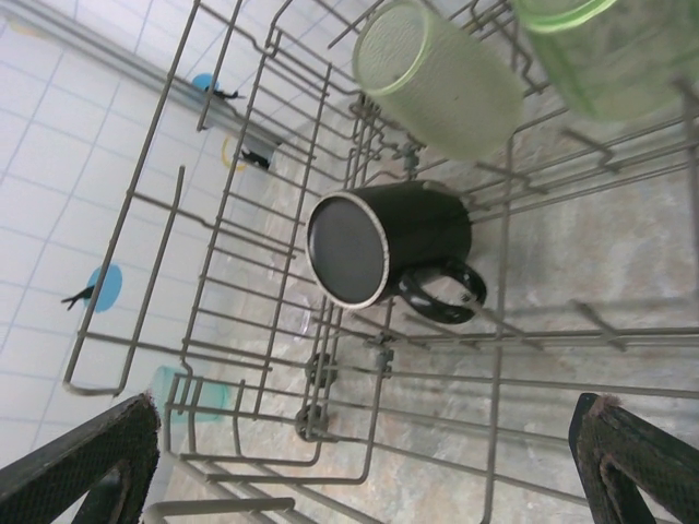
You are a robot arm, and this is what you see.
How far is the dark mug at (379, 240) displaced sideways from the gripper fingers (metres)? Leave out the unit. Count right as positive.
+0.012
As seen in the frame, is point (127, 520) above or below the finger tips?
below
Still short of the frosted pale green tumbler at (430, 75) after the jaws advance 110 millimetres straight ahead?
yep
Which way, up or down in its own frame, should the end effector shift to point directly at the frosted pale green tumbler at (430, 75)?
up
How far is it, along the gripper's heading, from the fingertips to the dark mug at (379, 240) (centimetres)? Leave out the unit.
17.2
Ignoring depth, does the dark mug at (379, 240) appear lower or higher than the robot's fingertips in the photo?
higher
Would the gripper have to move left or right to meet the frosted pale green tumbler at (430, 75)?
right
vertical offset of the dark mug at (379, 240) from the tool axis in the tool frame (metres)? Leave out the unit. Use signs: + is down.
+0.030
